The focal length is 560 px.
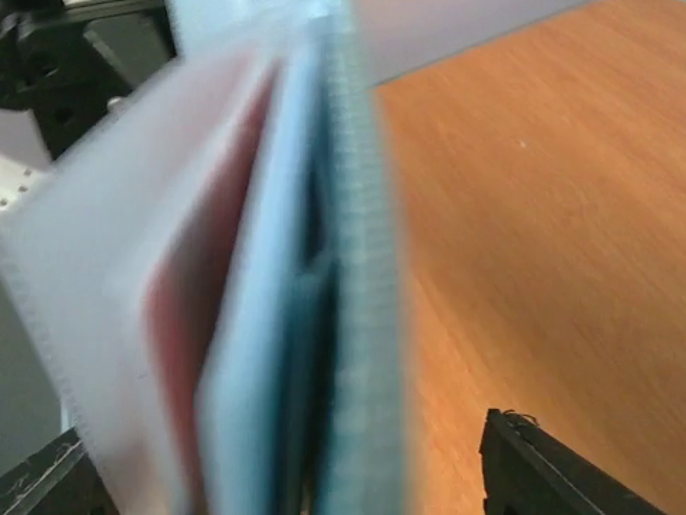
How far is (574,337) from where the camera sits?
456mm

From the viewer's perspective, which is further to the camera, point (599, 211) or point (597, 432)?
point (599, 211)

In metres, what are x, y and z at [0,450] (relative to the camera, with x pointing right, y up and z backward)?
(-0.305, -0.173, -0.475)

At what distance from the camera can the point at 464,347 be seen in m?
0.467

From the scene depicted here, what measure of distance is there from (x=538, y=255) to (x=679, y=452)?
188 mm

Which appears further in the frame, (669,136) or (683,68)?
(683,68)

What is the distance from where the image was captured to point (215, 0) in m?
0.106

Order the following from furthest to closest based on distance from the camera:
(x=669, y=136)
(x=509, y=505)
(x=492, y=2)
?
1. (x=492, y=2)
2. (x=669, y=136)
3. (x=509, y=505)

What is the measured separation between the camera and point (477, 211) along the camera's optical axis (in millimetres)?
561

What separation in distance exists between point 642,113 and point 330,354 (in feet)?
2.130

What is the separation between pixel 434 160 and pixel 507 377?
0.267 meters

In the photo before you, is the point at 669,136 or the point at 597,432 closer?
the point at 597,432

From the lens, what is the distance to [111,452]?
0.074 m

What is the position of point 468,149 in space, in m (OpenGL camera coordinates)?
(0.138, 0.119, -0.621)

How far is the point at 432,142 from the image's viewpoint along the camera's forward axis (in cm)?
64.1

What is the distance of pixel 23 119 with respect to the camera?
661mm

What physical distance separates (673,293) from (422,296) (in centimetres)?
20.0

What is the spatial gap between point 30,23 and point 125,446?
16.2cm

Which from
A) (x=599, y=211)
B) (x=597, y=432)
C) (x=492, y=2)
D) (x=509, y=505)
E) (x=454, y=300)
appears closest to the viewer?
(x=509, y=505)

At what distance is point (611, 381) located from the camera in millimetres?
428

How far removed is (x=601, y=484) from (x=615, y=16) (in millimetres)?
814

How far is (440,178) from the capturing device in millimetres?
599

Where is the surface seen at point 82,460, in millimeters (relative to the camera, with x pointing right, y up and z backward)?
(-37, -29, -77)
